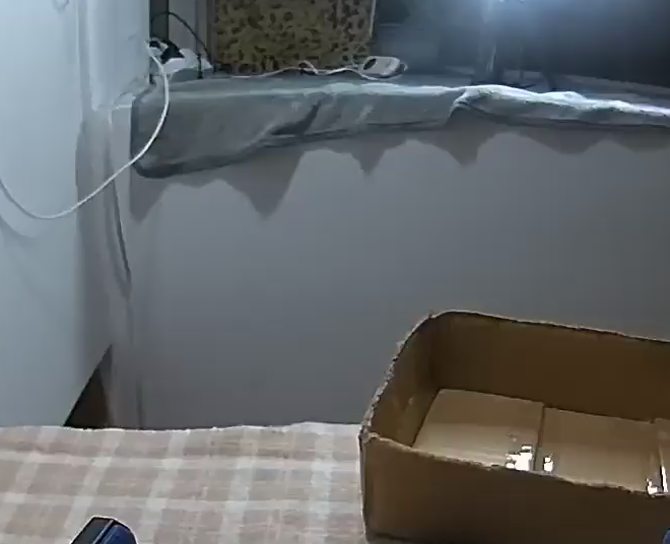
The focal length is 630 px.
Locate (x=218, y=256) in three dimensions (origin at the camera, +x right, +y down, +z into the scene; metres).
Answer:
(-0.150, -0.022, 0.802)

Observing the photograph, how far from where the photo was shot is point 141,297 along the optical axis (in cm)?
81.8

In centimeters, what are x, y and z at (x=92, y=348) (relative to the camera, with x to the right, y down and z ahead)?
(-31.4, 9.2, 76.1)

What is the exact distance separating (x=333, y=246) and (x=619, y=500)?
1.911 feet

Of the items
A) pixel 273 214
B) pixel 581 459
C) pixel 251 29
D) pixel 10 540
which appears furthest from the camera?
pixel 251 29

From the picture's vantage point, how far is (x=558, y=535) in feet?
0.887

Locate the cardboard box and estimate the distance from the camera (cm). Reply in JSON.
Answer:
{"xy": [576, 529], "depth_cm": 26.5}

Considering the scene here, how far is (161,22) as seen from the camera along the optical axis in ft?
4.309

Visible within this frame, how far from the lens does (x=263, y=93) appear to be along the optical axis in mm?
737

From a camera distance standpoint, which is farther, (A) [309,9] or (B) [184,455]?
(A) [309,9]

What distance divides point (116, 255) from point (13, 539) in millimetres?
521

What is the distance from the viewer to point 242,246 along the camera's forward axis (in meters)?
0.799

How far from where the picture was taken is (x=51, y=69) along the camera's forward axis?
620 millimetres

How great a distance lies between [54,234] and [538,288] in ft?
2.033

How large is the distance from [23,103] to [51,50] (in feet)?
0.307

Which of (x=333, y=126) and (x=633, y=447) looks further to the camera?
(x=333, y=126)

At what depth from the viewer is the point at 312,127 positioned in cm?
74.5

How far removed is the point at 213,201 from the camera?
0.779 metres
